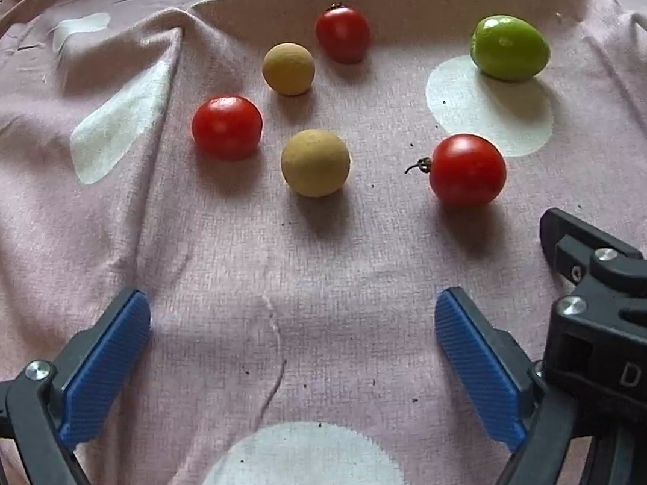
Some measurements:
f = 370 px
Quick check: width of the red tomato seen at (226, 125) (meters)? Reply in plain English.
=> The real-world width of the red tomato seen at (226, 125) is close to 0.030 m.
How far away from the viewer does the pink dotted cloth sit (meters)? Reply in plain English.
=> The distance between the lens and the pink dotted cloth is 0.156 m.
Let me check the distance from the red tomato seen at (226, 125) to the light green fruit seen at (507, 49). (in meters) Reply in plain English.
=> Measured in 3D, the distance from the red tomato seen at (226, 125) to the light green fruit seen at (507, 49) is 0.135 m.
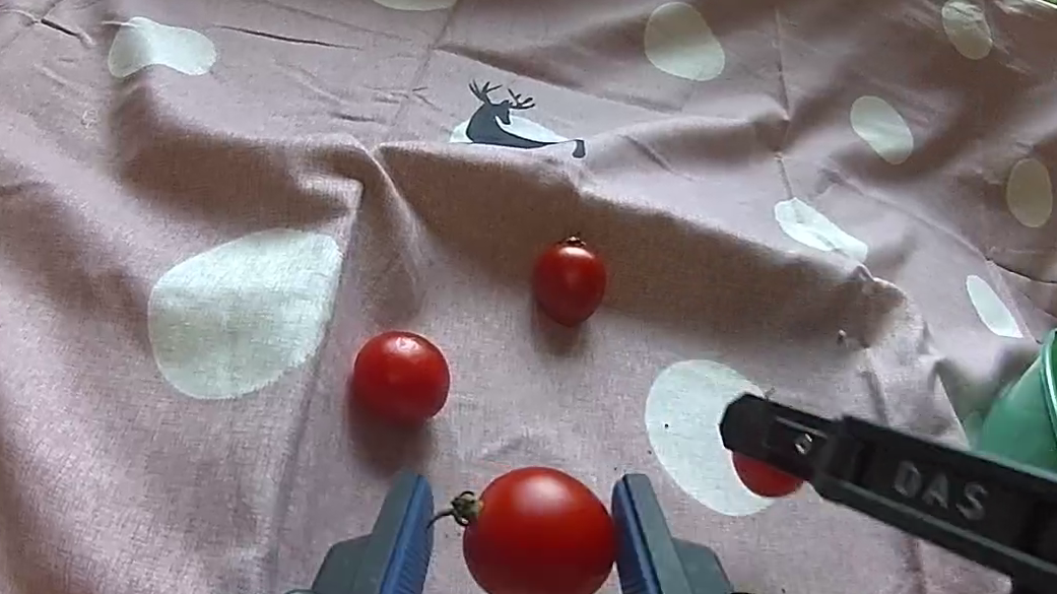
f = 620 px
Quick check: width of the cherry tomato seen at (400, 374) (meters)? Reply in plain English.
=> The real-world width of the cherry tomato seen at (400, 374) is close to 0.030 m.
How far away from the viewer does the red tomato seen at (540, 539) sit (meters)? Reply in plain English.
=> The distance between the lens and the red tomato seen at (540, 539) is 0.103 m.
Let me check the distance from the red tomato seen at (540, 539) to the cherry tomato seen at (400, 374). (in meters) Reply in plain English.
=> Measured in 3D, the distance from the red tomato seen at (540, 539) to the cherry tomato seen at (400, 374) is 0.094 m.
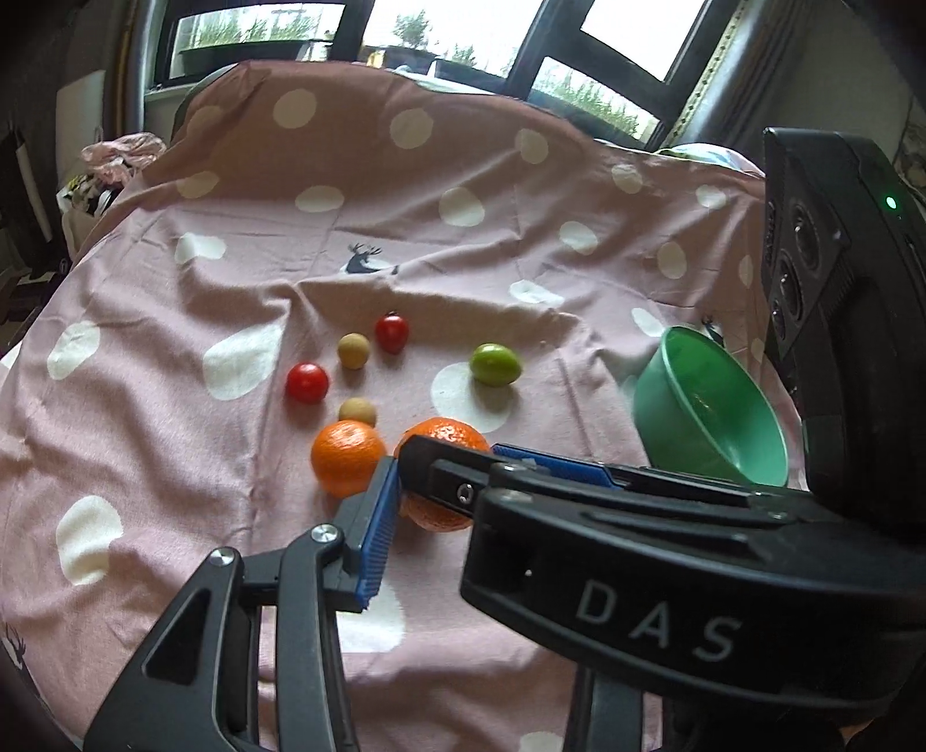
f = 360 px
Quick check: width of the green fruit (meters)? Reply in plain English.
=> The real-world width of the green fruit is close to 0.042 m.
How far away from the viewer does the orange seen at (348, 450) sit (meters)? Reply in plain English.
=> The distance between the lens and the orange seen at (348, 450) is 0.183 m.
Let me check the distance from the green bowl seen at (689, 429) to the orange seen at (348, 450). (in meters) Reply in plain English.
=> Measured in 3D, the distance from the green bowl seen at (689, 429) to the orange seen at (348, 450) is 0.241 m.
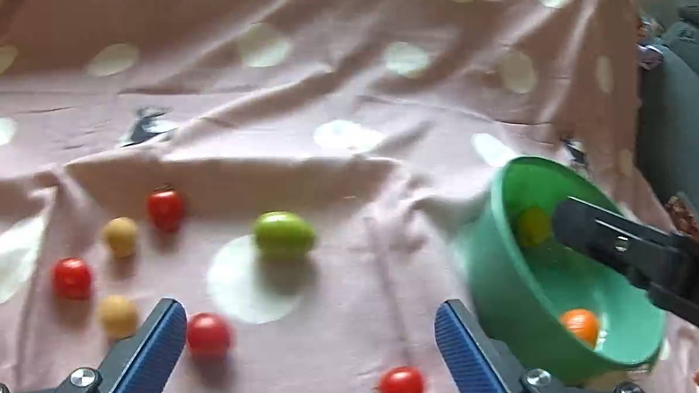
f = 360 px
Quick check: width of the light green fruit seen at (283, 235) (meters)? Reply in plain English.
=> The real-world width of the light green fruit seen at (283, 235) is close to 0.042 m.
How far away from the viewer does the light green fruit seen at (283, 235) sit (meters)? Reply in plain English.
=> The distance between the lens and the light green fruit seen at (283, 235) is 0.237 m.
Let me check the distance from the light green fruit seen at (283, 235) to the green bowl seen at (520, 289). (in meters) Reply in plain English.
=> Measured in 3D, the distance from the light green fruit seen at (283, 235) to the green bowl seen at (520, 289) is 0.155 m.
